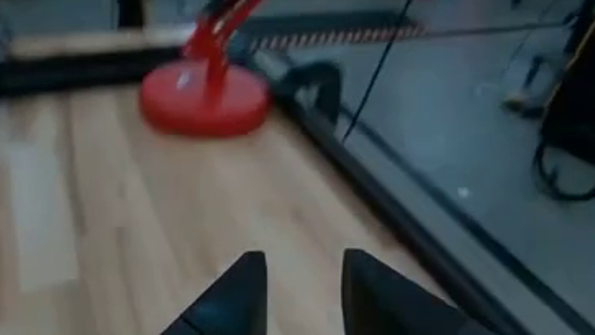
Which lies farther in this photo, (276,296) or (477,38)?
(477,38)

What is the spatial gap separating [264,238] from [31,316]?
0.183 meters

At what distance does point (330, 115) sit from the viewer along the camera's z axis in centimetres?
64.9

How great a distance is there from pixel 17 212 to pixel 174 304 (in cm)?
16.7

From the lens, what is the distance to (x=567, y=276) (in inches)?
65.10

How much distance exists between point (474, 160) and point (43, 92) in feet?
6.089

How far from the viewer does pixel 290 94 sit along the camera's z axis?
2.015ft

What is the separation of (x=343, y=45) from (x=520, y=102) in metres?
0.974

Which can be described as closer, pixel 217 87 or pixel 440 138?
pixel 217 87

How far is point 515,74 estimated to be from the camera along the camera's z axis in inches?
116.09

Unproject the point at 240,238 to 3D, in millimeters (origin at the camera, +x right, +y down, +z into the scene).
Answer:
(-47, 58, 431)

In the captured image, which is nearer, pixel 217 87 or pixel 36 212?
pixel 36 212

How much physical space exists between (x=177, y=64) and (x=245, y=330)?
1.948 ft

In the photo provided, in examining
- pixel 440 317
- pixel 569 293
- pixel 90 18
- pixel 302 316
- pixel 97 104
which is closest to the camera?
pixel 440 317

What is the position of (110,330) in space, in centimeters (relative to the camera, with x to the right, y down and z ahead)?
(-12.4, 10.8, 34.0)

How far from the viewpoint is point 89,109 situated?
0.576 metres

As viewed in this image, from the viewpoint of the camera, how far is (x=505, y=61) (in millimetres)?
3099

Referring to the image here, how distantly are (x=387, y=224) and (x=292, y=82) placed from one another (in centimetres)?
22.8

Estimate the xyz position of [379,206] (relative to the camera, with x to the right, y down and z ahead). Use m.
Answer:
(0.071, 0.034, 0.476)

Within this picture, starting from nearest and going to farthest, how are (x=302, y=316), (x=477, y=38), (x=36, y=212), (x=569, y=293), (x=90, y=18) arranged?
(x=302, y=316) → (x=36, y=212) → (x=569, y=293) → (x=90, y=18) → (x=477, y=38)

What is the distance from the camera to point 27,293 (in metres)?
0.356

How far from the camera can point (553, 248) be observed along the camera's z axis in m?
1.758

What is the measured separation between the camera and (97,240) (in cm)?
40.9
